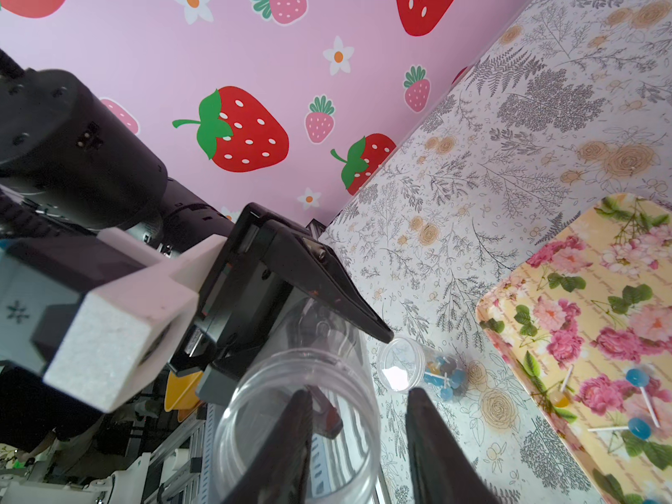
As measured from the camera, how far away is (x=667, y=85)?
0.307 metres

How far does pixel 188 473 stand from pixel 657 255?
37.75 inches

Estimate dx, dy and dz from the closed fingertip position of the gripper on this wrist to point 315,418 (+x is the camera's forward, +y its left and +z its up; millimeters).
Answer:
(25, 16, -17)

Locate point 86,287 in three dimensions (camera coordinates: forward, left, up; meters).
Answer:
(0.083, 0.068, -0.009)

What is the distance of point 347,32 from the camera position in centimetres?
55.0

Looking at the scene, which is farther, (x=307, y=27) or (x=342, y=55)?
(x=342, y=55)

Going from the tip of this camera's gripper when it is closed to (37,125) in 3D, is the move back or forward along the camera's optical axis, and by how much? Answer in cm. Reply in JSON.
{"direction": "forward", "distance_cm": 2.1}

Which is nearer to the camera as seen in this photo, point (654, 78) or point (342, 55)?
point (654, 78)

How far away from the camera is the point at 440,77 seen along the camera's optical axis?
2.092ft

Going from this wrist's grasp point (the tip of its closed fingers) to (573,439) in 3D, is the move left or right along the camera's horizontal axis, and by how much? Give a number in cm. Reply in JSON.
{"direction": "right", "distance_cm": 22.1}

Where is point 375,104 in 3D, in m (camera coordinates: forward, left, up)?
(0.646, -0.095, 0.320)

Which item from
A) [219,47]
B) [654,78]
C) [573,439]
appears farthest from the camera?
[219,47]

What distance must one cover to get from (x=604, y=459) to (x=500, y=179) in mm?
337

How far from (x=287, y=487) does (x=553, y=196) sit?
43.8 cm

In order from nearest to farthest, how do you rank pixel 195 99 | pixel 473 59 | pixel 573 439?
pixel 573 439
pixel 195 99
pixel 473 59

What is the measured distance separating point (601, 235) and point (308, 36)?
0.566 m

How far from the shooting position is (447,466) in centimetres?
6.2

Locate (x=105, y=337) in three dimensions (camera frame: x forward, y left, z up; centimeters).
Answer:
(8.1, 6.1, -2.1)

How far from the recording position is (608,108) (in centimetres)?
34.6

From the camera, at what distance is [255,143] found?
25.37 inches

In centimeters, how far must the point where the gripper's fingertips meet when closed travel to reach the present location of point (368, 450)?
3.4

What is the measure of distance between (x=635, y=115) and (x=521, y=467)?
1.349 ft

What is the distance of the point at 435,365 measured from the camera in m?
0.358

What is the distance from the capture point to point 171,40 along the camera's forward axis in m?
0.508

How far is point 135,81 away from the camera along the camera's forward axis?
1.749 feet

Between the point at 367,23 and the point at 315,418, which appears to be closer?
the point at 315,418

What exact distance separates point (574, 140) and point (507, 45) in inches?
11.07
